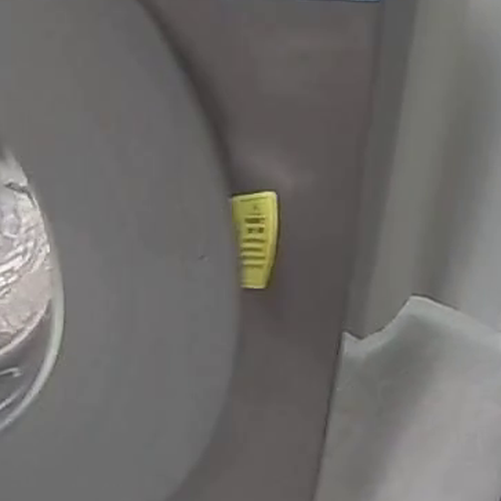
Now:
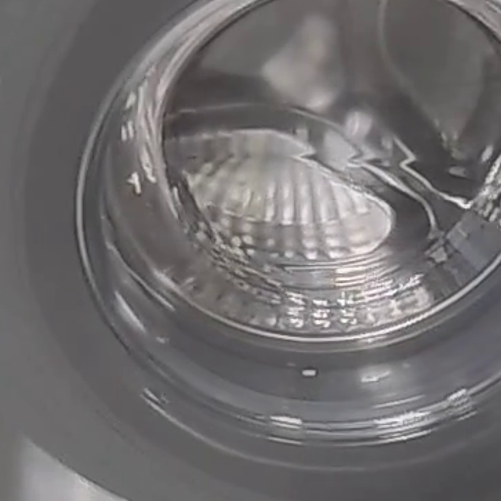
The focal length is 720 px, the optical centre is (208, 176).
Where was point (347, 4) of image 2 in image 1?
out of view
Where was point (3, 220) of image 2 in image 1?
out of view
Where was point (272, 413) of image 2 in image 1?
out of view
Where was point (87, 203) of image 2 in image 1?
out of view
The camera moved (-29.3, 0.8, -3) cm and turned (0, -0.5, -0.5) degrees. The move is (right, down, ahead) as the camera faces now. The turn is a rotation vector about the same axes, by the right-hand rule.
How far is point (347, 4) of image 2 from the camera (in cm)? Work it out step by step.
Same point in image 1: out of view, so can't triangulate
Depth by eye ≈ 36.1 cm
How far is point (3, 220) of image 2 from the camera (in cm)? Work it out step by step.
Same point in image 1: out of view, so can't triangulate
Depth by eye ≈ 37.5 cm
